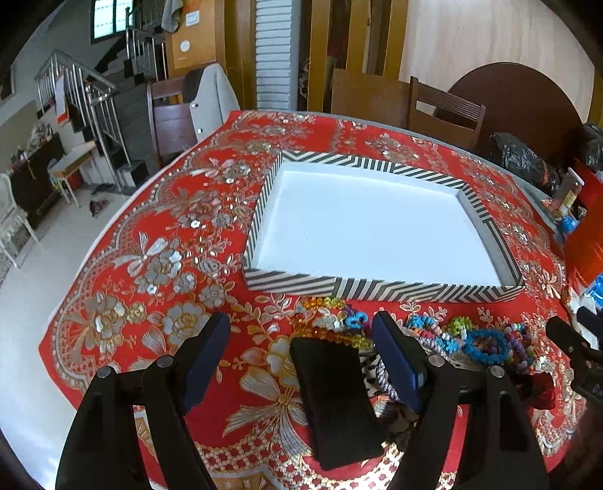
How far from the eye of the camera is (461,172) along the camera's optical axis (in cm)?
43.3

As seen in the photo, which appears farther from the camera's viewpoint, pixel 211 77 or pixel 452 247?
pixel 211 77

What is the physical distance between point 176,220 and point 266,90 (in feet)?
3.470

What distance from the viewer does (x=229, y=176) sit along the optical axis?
34.9cm

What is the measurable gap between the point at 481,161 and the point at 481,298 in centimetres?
57.4

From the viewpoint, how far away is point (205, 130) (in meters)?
0.846

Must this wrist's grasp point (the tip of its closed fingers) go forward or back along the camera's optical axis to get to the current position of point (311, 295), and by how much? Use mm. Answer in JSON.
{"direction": "forward", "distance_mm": 76}

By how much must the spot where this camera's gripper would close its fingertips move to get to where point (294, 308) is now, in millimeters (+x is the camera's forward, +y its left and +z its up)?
(76, 7, -15)

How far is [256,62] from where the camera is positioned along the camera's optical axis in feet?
2.811

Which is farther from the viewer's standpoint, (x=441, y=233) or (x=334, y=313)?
(x=441, y=233)

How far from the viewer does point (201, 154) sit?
40.8 centimetres

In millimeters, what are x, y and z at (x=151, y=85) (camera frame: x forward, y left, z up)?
(703, 711, 793)

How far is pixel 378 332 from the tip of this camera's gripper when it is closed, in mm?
48

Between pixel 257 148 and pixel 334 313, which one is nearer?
pixel 334 313

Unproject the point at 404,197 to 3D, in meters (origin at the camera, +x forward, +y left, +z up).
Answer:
(0.326, -0.159, 0.086)

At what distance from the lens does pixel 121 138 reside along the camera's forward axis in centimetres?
143.3

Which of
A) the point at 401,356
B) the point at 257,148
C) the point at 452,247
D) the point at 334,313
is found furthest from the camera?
the point at 257,148

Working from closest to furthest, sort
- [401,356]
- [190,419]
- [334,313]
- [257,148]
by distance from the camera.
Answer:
[401,356], [190,419], [334,313], [257,148]

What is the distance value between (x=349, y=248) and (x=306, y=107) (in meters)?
1.179

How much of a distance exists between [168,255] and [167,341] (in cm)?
10.7

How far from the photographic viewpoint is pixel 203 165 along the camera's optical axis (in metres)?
0.378

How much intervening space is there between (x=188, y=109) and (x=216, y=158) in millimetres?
692

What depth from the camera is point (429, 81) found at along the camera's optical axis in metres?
0.808

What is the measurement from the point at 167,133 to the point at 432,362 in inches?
47.75

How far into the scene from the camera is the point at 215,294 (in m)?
0.212

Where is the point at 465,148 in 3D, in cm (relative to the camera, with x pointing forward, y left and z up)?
(79.6, -75.5, 48.4)

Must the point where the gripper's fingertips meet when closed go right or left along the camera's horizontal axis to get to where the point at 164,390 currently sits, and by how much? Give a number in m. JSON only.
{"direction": "left", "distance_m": 0.044}
